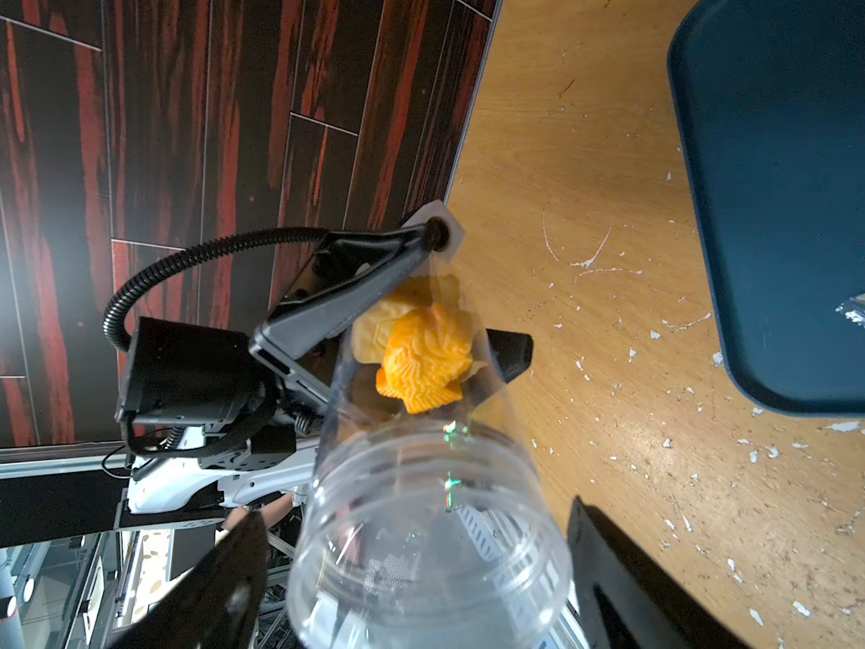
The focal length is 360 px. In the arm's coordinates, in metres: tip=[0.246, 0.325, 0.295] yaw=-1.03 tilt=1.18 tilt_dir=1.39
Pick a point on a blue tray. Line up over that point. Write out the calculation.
Blue tray: pixel (791, 75)
Spot straight below the gripper: (416, 528)
Offset right in the picture: about 0.027 m
Offset up in the picture: about 0.237 m
Picture right, in the arm's axes = (cos(yaw), sin(yaw)) = (cos(-1.03), sin(-1.03)) = (0.515, -0.857)
Picture up, in the arm's axes = (-sin(yaw), cos(yaw)) = (0.857, 0.515)
Move = offset right * picture right + offset up * picture up = 0.027 * (0.515, -0.857) + 0.237 * (0.857, 0.515) = (0.217, 0.099) m
Target = tip + move = (0.246, 0.325) + (0.217, 0.099) = (0.463, 0.424) m
Distance to move = sqrt(0.217^2 + 0.099^2) = 0.239 m
Lined up before the move (within 0.02 m)? 0.239 >= 0.02, so no
